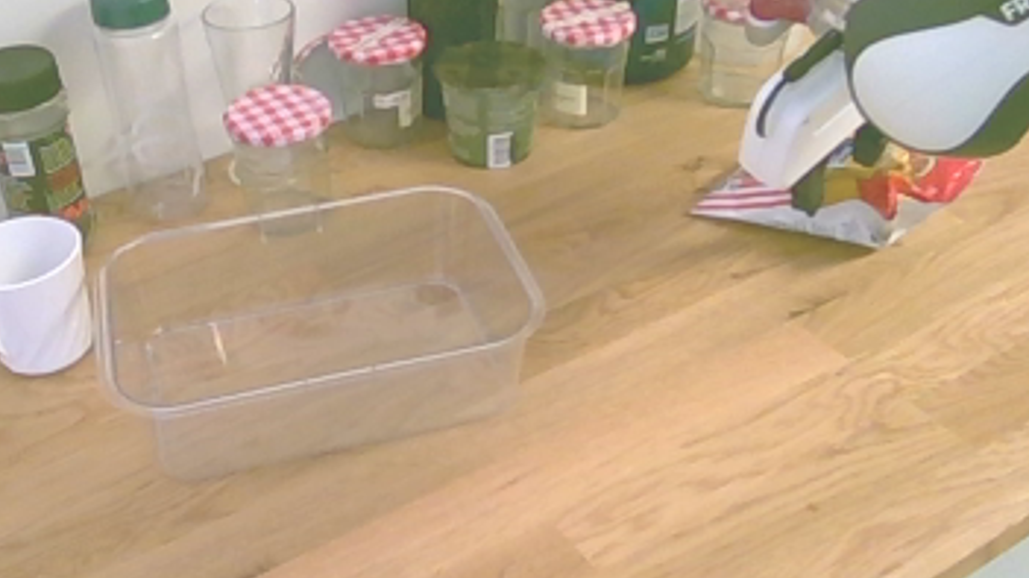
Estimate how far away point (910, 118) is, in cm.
53.8
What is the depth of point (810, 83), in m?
0.680
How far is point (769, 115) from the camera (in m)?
0.677
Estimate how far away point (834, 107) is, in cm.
69.8
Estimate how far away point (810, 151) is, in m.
0.711
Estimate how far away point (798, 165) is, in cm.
71.4
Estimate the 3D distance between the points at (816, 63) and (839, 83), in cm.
2.3
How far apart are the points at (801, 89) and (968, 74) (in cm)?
17.5
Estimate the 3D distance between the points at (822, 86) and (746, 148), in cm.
6.0
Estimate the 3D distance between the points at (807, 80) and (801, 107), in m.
0.017
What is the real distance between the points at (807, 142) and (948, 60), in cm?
19.2
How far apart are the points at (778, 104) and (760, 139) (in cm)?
3.2
